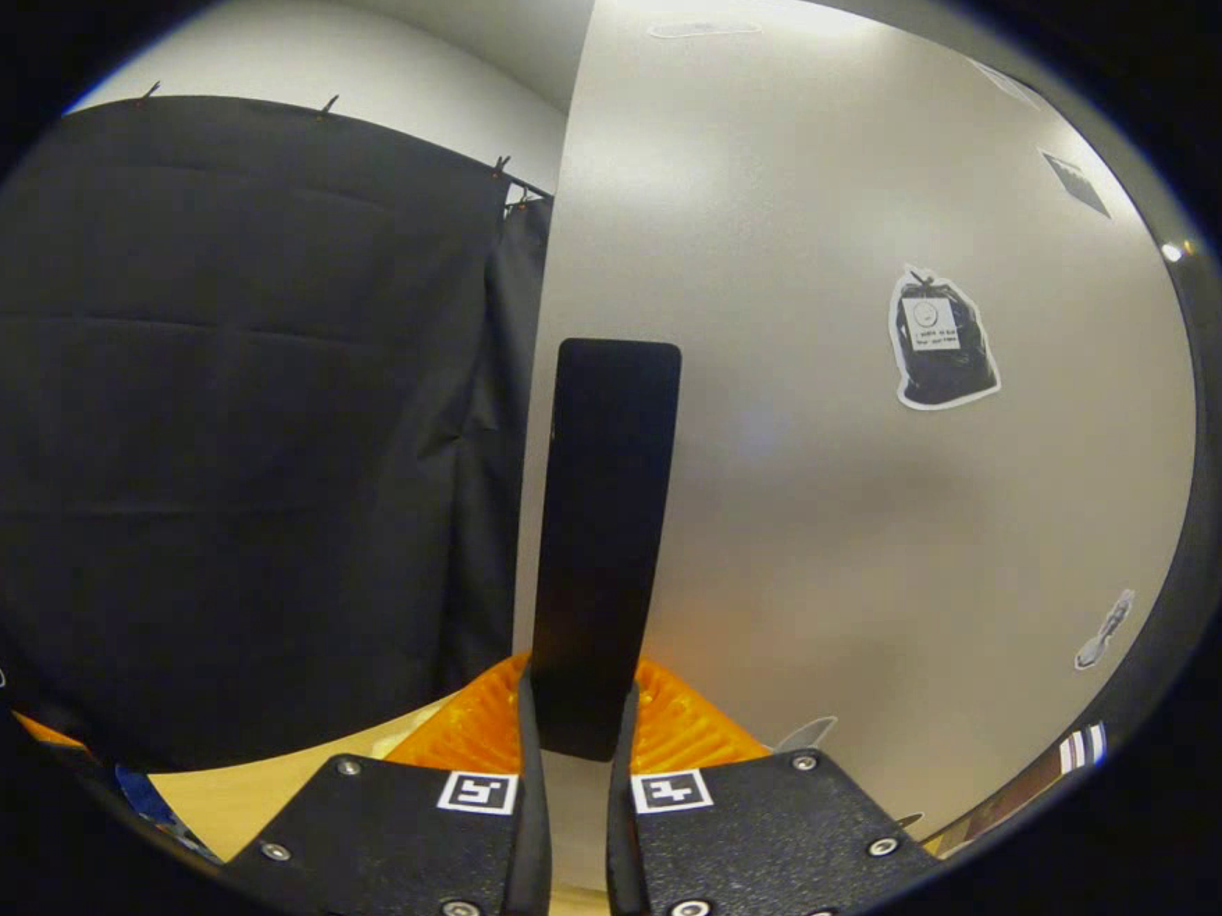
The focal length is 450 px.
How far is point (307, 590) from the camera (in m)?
0.611
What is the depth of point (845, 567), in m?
0.137
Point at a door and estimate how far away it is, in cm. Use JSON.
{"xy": [865, 528], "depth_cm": 13.4}
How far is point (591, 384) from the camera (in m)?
0.126
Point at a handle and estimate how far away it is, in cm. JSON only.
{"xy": [604, 528], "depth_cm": 12.6}
